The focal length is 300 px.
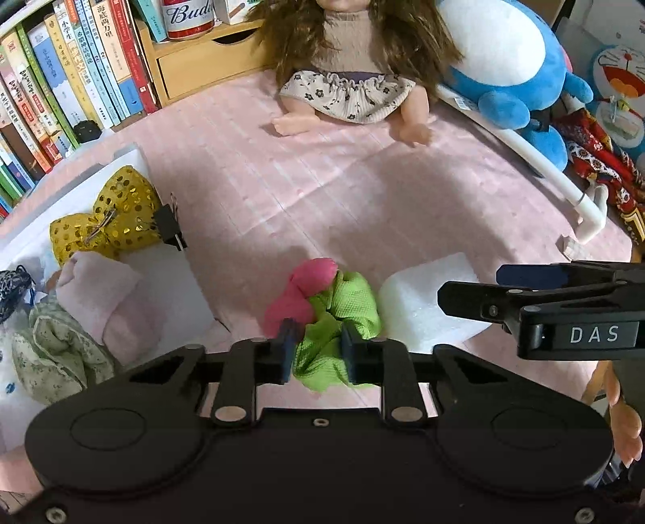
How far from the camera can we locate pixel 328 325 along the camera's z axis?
159 mm

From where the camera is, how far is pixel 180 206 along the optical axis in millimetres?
257

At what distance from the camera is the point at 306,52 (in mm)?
284

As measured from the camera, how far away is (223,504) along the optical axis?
1.35 inches

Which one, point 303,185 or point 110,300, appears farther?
point 303,185

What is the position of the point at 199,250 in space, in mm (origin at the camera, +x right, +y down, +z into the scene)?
(-100, -3, 235)

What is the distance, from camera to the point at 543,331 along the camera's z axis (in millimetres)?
82

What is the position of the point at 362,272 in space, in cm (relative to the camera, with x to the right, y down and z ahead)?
(3.2, 1.4, 23.2)

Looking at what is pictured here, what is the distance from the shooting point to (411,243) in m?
0.247

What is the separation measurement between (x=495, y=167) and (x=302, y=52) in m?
0.260

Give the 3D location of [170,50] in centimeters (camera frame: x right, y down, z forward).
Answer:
(-19.5, -26.5, 28.8)

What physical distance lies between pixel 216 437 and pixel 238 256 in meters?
0.192

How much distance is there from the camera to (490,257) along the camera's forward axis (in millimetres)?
244

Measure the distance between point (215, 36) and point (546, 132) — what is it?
442 millimetres

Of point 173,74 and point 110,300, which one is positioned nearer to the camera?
point 110,300

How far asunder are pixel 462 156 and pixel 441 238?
130mm

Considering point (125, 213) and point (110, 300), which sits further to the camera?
point (125, 213)

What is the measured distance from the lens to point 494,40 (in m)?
0.226

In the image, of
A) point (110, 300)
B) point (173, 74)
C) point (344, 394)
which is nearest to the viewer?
point (110, 300)

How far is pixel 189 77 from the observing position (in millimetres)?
335

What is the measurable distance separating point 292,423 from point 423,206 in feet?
0.809

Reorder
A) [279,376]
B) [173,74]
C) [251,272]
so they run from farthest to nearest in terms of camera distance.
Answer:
1. [173,74]
2. [251,272]
3. [279,376]

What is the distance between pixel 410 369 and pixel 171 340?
175 millimetres
